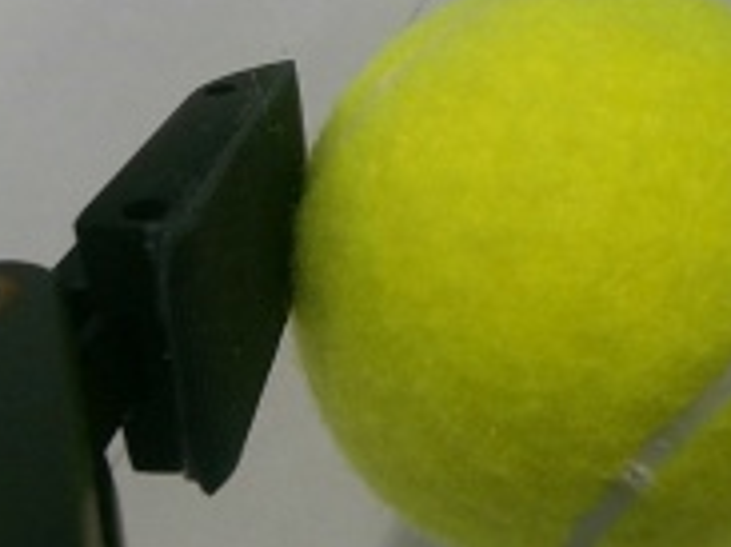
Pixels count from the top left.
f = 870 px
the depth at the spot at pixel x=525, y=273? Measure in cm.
6.4 centimeters
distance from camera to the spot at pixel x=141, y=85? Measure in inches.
8.0 inches
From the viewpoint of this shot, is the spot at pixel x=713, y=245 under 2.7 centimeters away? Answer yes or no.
No
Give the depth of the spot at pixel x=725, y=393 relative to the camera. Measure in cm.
6.4 centimeters
